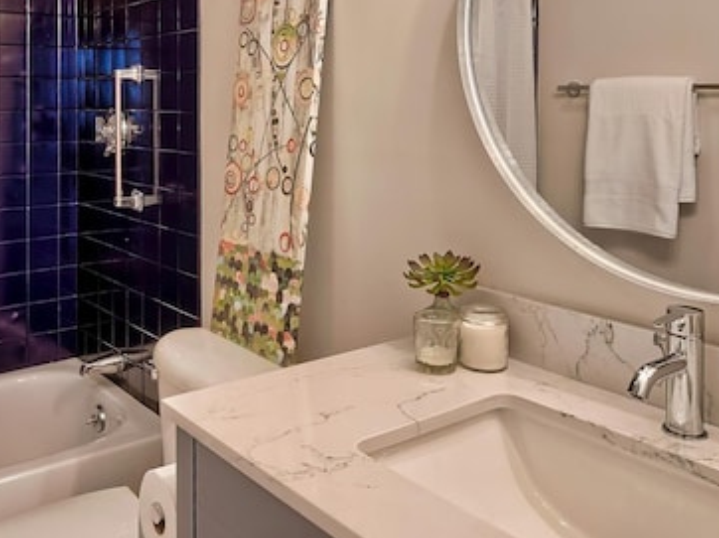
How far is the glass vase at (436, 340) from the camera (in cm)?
127.9
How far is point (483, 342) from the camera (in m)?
1.279
